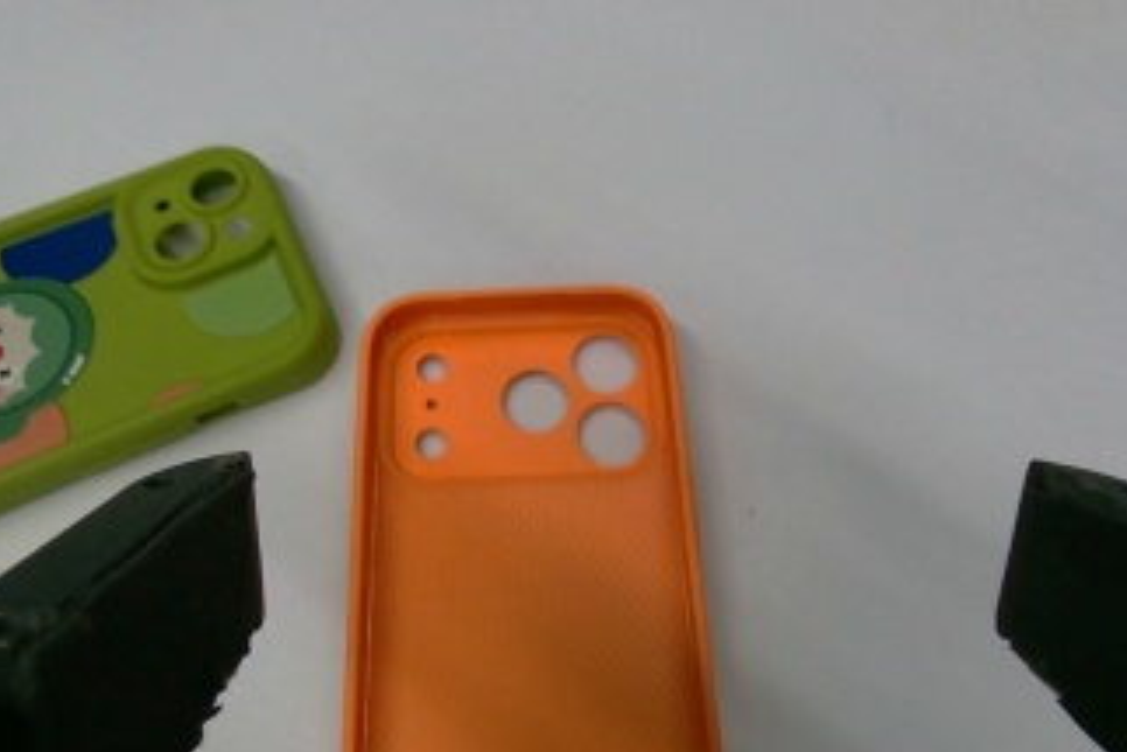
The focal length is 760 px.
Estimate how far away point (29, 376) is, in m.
0.180
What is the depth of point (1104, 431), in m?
0.182
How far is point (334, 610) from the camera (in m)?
0.169
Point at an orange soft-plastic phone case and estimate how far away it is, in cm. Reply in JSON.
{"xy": [533, 592], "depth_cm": 16.8}
